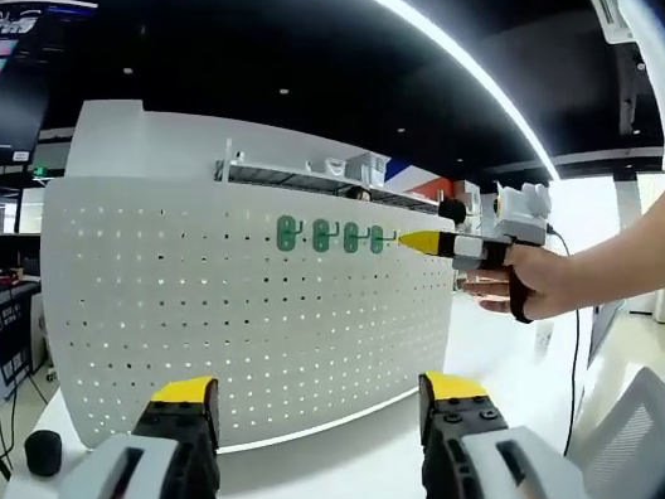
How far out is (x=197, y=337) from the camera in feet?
0.888

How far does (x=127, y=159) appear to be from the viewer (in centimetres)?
194.8

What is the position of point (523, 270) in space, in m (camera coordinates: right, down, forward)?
(0.212, 0.022, 0.239)

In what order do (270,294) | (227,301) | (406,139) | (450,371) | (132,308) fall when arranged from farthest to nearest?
(406,139), (450,371), (270,294), (227,301), (132,308)

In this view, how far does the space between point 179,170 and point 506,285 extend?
9.266ft

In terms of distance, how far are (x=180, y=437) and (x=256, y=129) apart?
3189 millimetres

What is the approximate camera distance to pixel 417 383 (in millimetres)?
500

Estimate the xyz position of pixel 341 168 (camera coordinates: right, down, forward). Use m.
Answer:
(0.113, -0.915, 2.914)

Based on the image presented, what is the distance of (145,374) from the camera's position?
0.759 ft

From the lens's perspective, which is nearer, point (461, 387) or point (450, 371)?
point (461, 387)

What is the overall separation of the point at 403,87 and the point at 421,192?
2.300m

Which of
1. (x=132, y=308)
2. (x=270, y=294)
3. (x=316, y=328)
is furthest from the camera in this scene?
(x=316, y=328)

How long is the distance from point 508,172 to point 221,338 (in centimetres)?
567.4

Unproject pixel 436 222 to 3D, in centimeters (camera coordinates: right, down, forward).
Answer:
(21.3, -5.5, 51.4)

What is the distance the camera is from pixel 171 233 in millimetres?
256

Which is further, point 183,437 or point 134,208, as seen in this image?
point 134,208

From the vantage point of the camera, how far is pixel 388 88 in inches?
94.43

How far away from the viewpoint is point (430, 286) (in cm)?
50.2

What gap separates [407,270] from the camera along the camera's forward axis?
1.511ft

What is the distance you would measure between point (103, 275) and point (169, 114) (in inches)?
114.54

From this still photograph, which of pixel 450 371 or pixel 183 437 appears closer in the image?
pixel 183 437

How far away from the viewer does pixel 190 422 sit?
6.7cm

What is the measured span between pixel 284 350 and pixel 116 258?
0.240 m
